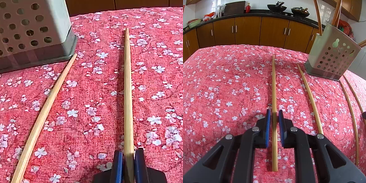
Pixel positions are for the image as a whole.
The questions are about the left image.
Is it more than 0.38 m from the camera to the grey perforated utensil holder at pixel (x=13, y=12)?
No.
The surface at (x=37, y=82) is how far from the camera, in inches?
About 8.2 in.
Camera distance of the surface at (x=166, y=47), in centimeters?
About 20.2 cm.
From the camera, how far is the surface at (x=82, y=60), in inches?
About 8.5 in.
